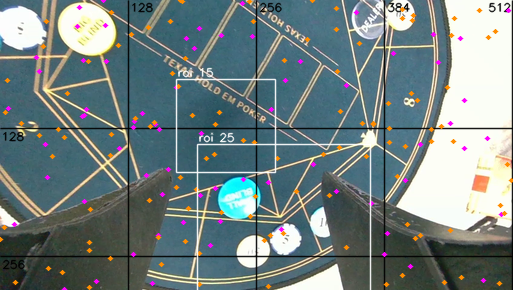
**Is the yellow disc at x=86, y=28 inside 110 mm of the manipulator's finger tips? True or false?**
false

